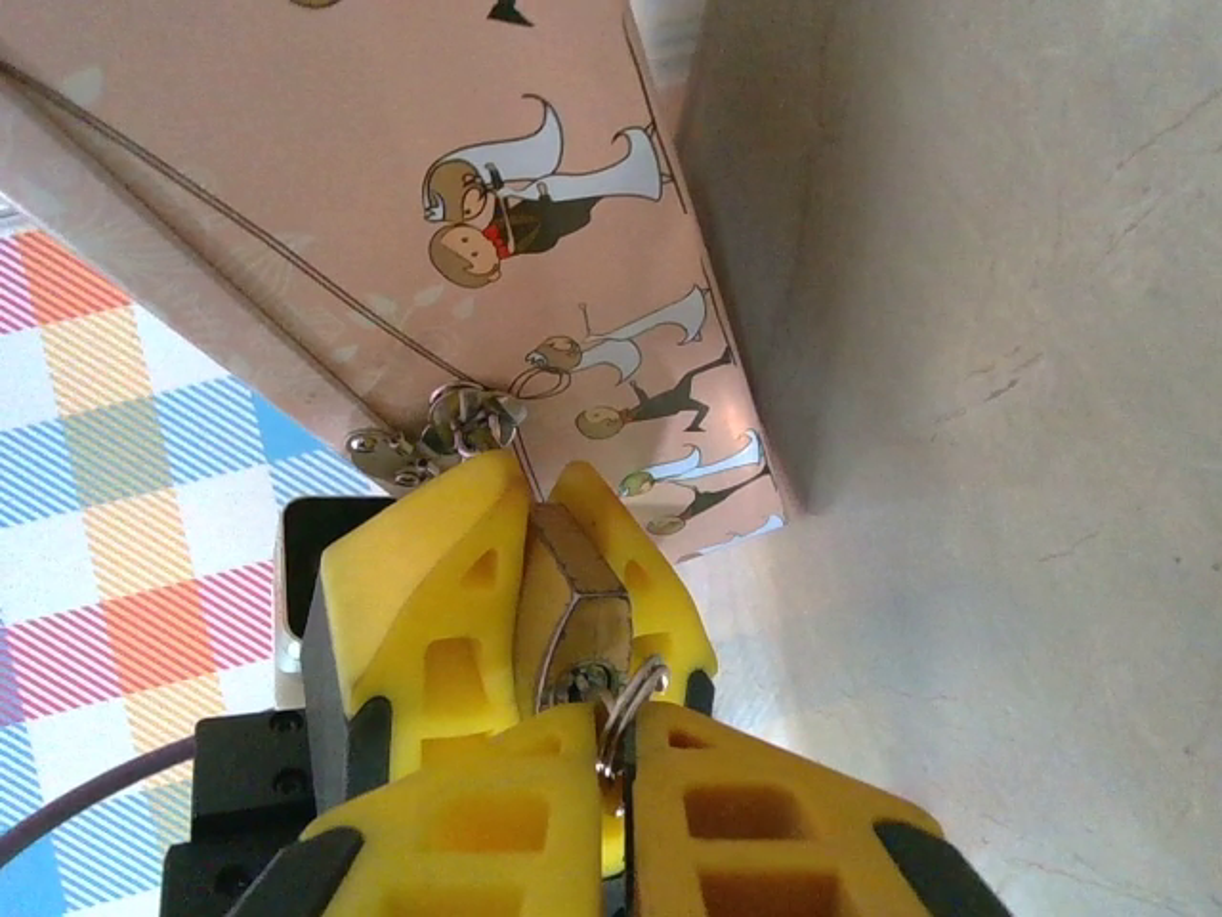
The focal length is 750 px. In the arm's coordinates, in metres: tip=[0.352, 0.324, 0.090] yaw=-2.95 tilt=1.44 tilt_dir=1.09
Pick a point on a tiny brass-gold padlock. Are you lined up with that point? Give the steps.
Tiny brass-gold padlock: pixel (575, 602)
Going straight down, the gripper lands at: (1170, 613)
Gap right in the picture: about -0.018 m
Gap up in the picture: about 0.001 m
Picture right, in the arm's axes = (cos(yaw), sin(yaw)) = (cos(-2.95), sin(-2.95)) = (-0.982, -0.190)
Picture up, in the arm's axes = (-sin(yaw), cos(yaw)) = (0.190, -0.982)
Move = gap right * picture right + gap up * picture up = -0.018 * (-0.982, -0.190) + 0.001 * (0.190, -0.982) = (0.018, 0.002) m
Target = tip + move = (0.352, 0.324) + (0.018, 0.002) = (0.370, 0.326) m
Length of the move = sqrt(0.018^2 + 0.002^2) = 0.018 m
Lined up (within 0.02 m)? 0.018 < 0.02, so yes
